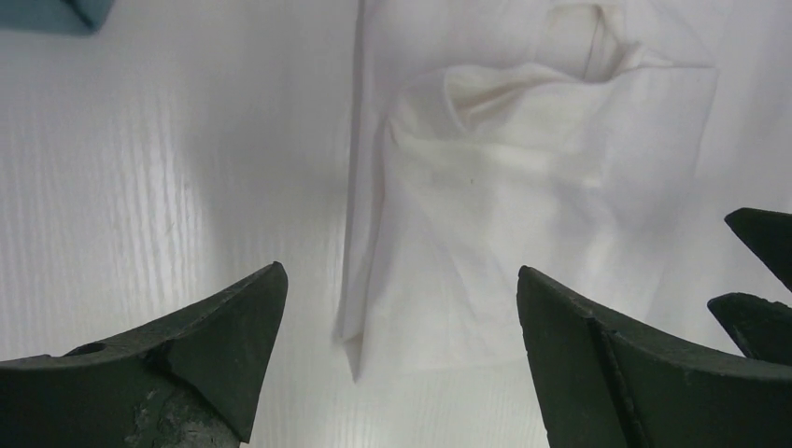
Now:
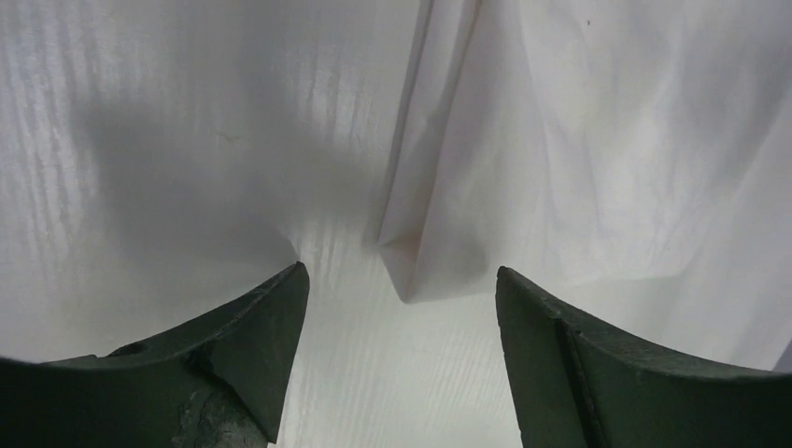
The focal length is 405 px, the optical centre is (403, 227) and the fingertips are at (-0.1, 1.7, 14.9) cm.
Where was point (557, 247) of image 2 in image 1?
[480, 333]
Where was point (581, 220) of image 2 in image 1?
[501, 313]
